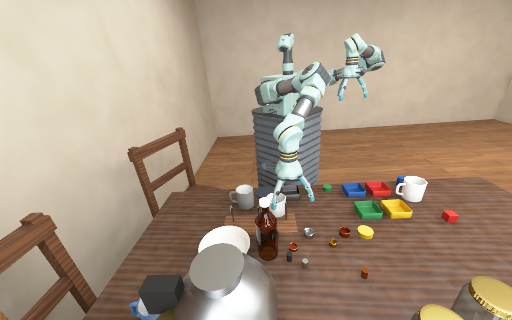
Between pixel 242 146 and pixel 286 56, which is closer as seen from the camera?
pixel 286 56

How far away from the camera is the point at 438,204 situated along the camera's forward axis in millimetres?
948

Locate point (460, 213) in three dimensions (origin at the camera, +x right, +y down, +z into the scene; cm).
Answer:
(86.8, 22.7, 88.7)

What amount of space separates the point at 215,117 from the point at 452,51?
14.788 ft

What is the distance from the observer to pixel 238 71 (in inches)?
156.00

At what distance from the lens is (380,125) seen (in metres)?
4.317

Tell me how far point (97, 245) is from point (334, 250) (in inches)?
54.11

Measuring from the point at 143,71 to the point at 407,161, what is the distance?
3.361 m

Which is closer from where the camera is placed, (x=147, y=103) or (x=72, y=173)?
(x=72, y=173)

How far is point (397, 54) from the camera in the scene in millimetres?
3761

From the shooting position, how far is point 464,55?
3735 mm

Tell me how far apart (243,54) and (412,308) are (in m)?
4.072

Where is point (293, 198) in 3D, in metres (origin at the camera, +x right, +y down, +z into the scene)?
(0.188, 0.193, 1.049)

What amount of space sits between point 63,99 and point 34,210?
0.579 metres

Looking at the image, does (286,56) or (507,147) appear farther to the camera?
(507,147)

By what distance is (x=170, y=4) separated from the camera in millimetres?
2531

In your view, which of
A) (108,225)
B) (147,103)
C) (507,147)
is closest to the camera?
(108,225)

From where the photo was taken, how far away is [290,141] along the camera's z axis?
0.649 metres

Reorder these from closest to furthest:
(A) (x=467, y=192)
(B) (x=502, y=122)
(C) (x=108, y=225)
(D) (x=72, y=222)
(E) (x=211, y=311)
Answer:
(E) (x=211, y=311), (A) (x=467, y=192), (D) (x=72, y=222), (C) (x=108, y=225), (B) (x=502, y=122)

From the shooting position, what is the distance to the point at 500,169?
2.520m

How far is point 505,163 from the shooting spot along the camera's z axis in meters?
2.634

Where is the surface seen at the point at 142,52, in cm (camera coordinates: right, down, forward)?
(-102.2, -96.8, 188.2)

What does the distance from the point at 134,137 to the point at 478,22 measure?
5.511m
